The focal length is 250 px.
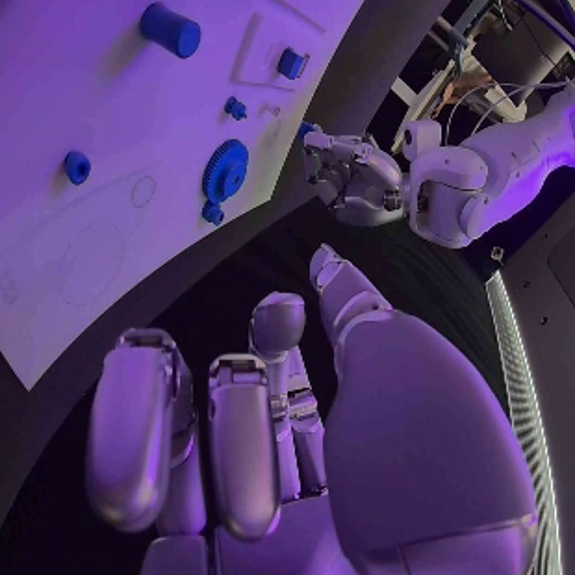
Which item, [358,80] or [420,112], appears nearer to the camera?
[358,80]

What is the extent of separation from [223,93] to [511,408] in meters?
2.156

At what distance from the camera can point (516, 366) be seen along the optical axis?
1.432 meters

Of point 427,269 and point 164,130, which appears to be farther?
point 427,269

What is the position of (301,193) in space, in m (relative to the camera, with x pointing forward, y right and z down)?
(0.579, 0.028, -0.174)

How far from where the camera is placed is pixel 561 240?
62.44 inches

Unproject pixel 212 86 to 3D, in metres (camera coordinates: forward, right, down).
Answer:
(0.189, -0.067, -0.134)

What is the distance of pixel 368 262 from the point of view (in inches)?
58.92

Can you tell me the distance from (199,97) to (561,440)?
1.965 meters

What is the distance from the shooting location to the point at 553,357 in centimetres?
112.7

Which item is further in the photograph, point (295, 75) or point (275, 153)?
point (275, 153)

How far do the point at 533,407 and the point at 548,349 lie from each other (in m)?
0.440

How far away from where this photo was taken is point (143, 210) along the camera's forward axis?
20.5cm

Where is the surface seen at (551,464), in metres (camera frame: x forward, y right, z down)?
(0.750, 1.534, 0.776)

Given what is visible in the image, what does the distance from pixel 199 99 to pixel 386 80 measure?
1.733ft

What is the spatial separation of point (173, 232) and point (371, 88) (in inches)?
19.03

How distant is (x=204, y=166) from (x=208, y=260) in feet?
0.519

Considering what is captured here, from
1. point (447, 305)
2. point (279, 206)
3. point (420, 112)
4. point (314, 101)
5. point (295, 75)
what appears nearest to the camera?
point (295, 75)

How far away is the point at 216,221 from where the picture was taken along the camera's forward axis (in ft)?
0.943

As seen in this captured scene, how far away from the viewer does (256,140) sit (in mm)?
295

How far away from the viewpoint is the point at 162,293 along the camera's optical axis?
31.6 centimetres

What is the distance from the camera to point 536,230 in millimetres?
2001

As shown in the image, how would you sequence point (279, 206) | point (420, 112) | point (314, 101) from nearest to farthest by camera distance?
point (314, 101) < point (279, 206) < point (420, 112)
